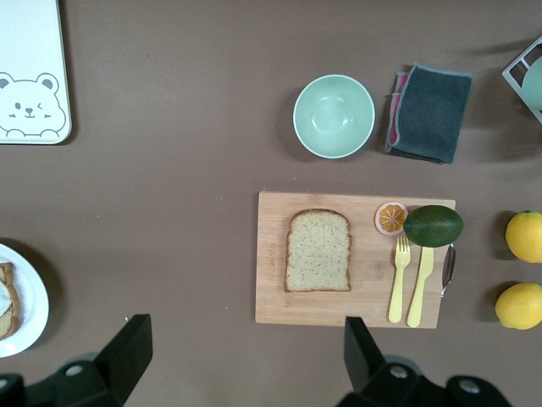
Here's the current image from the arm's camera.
**From the middle of the image, which direction, right or left, should a sideways sweep go so that it reaches the border having never met the rectangular light-wood cutting board at [373, 249]?**
left

**Would taping a card over the left half of the image leave the rectangular light-wood cutting board at [373, 249] mostly uncovered?**
yes

